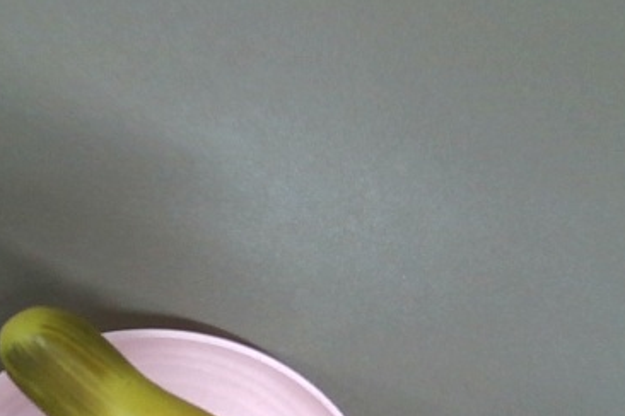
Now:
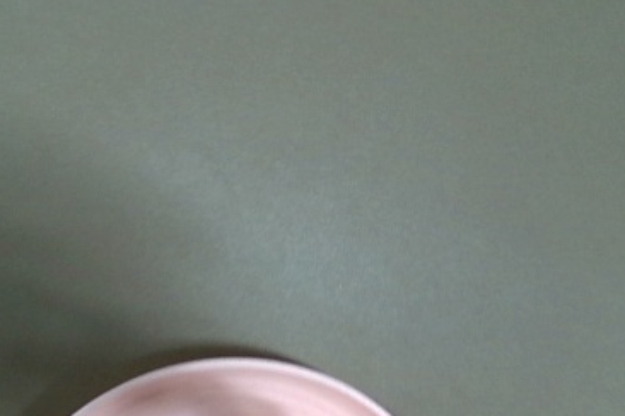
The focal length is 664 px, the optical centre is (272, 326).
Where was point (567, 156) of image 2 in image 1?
[492, 77]
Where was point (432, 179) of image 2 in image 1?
[343, 114]
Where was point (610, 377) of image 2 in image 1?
[554, 316]
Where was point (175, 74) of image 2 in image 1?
[45, 16]
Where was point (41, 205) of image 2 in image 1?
out of view
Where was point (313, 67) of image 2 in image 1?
out of view
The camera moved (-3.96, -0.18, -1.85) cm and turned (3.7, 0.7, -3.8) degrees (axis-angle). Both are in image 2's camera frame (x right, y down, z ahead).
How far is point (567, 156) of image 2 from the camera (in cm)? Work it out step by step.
Match in image 1: (492, 77)
Lens distortion: small
Without the rotation = (492, 77) rotated by (-3.7, -0.7, 3.8) degrees = (493, 140)
Shift in x = 493 - 567 = -74 px
Pixels from centre = 493 - 272 = 221 px
Depth = (focal length * move right - pixels from centre * move ahead) / shift = (664 * (-3.96) - 221 * (-1.85)) / (-74) = (-2629.44 - (-408.85)) / (-74) = -2220.59 / (-74) = 30.0 cm
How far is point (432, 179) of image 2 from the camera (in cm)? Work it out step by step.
Match in image 1: (343, 114)
Lens distortion: small
Without the rotation = (343, 114) rotated by (-3.7, -0.7, 3.8) degrees = (346, 165)
Shift in x = 346 - 432 = -86 px
Pixels from centre = 346 - 272 = 74 px
Depth = (focal length * move right - pixels from centre * move ahead) / shift = (664 * (-3.96) - 74 * (-1.85)) / (-86) = (-2629.44 - (-136.9)) / (-86) = -2492.54 / (-86) = 29.0 cm
